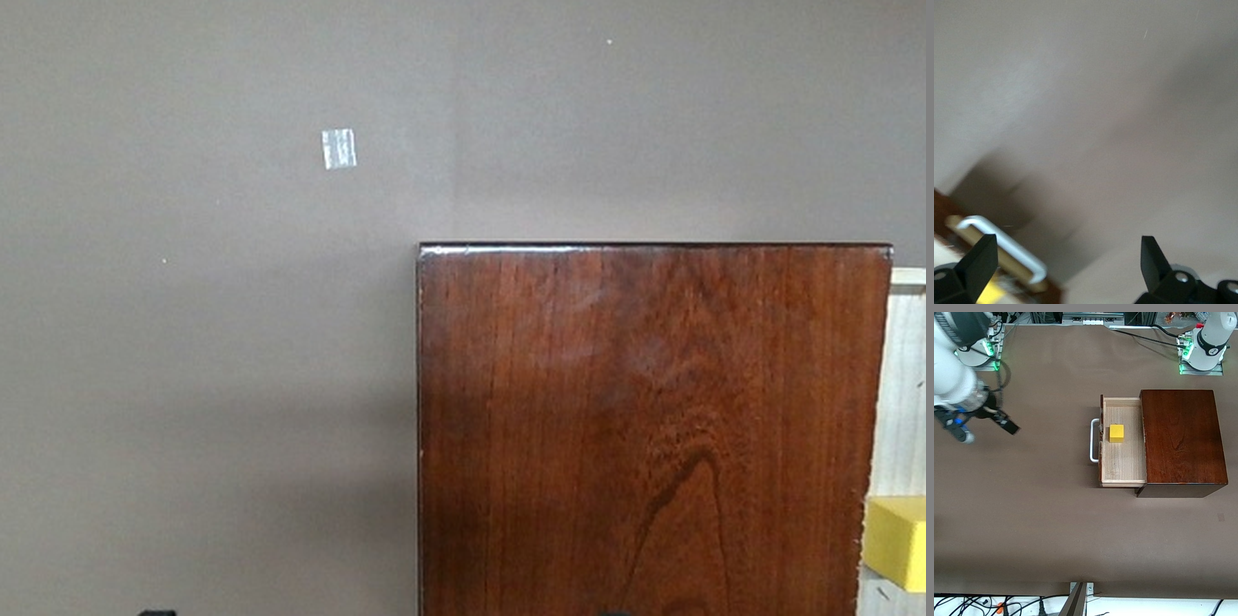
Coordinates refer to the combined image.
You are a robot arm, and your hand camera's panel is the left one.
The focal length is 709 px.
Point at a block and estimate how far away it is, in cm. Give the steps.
Location: (923, 544)
Edges: (924, 496), (924, 593)
Apparent size = 593 − 496 = 97 px
Physical size ≈ 6.8 cm
Depth = focal length × physical size ÷ apparent size = 709 × 6.8 ÷ 97 = 49.7 cm
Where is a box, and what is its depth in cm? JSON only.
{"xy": [647, 464], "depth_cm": 39.1}
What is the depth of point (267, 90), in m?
0.551
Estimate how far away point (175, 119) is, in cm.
55.1
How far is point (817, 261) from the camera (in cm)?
37.8
